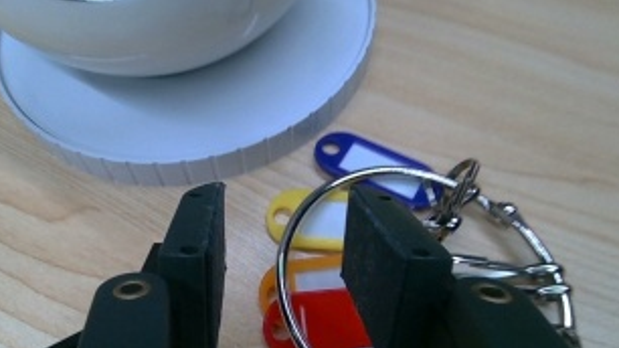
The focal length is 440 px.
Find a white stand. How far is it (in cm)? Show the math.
Position in the image: (227, 116)
Edges: (21, 120), (367, 53)
Size in the image = √((367 − 21)² + (120 − 53)²) = 352 px
Actual size ≈ 13.7 cm
Depth = focal length × actual size ÷ size in the image = 440 × 13.7 ÷ 352 = 17.1 cm
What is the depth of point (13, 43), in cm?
19.0
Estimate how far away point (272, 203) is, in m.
0.158
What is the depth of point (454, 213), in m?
0.147
